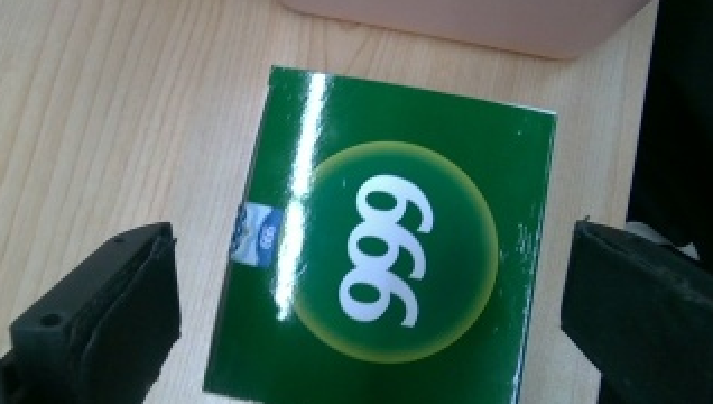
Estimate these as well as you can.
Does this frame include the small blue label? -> yes
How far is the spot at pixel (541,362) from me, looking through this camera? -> 18.8 cm
